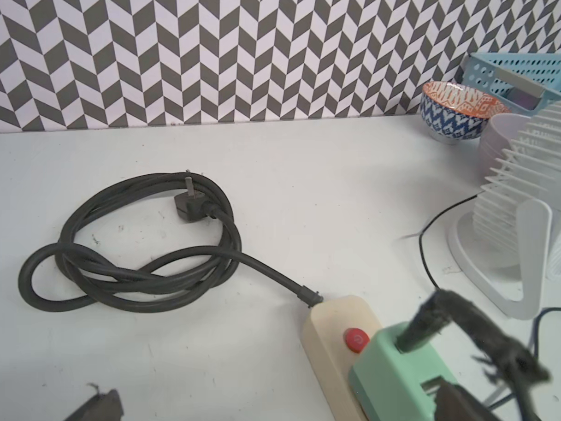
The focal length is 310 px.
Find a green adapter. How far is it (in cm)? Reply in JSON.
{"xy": [396, 380], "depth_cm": 14.1}
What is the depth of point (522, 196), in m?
0.235
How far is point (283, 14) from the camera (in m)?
0.403
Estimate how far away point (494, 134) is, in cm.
37.8
